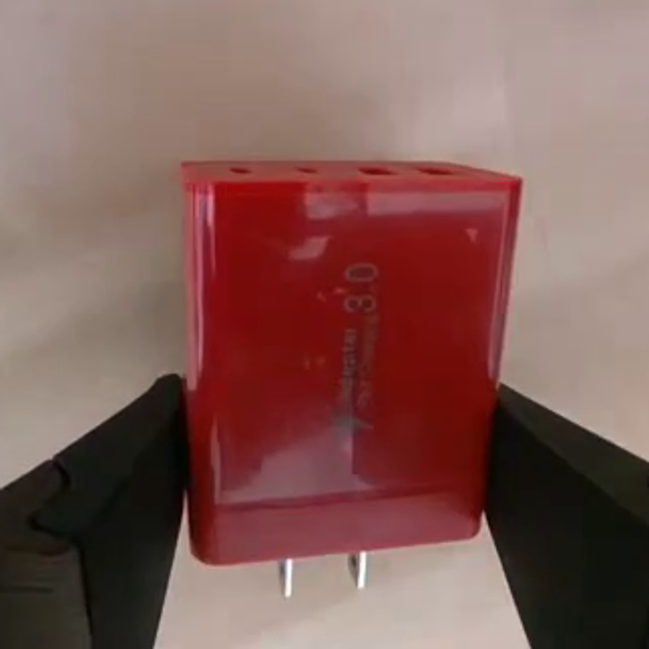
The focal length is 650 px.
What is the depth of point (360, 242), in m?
0.082
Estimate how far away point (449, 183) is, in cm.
8.3
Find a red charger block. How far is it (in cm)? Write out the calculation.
Position in the image: (346, 358)
Edge pixels: (185, 377), (497, 377)
Apparent size = 497 - 185 = 312 px
Real size ≈ 4.3 cm
Distance = focal length * real size / apparent size = 650 * 4.3 / 312 = 9.0 cm
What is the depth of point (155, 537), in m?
0.084
